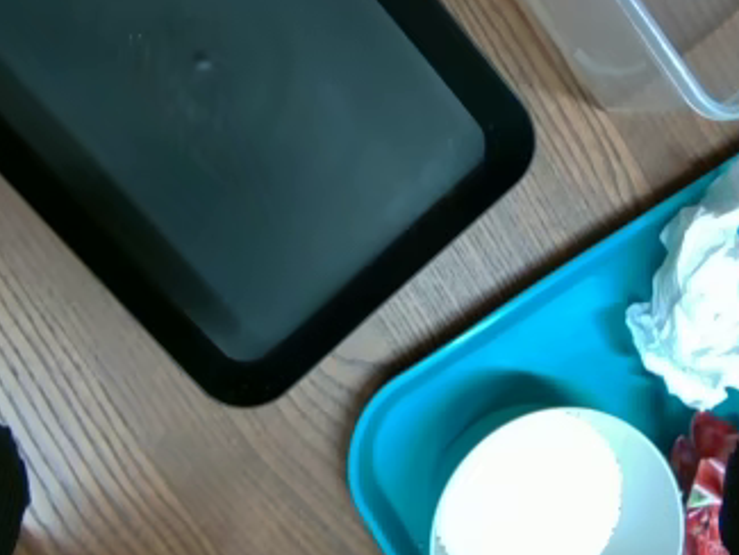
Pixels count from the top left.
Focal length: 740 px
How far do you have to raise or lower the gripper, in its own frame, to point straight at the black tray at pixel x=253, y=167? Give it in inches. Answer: It's 2.6 in down.
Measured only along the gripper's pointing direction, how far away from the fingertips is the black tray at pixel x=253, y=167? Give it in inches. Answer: Something like 9.9 in.
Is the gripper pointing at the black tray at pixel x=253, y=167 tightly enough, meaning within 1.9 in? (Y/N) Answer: N
